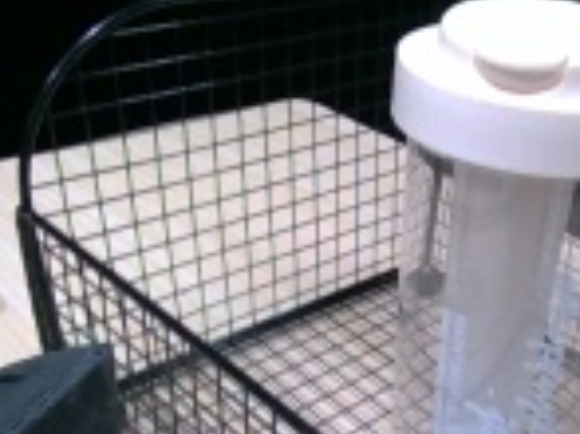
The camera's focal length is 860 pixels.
Which object, the point at (546, 341) or the point at (226, 286), has more distance to the camera?
Options: the point at (226, 286) | the point at (546, 341)
-> the point at (226, 286)
what depth is the point at (412, 361) at
Options: 14.8 cm | 28.2 cm
-> 28.2 cm
I'd like the distance from the camera to the point at (522, 286).
Options: 73.8 cm | 14.1 cm | 24.5 cm | 42.5 cm
-> 24.5 cm
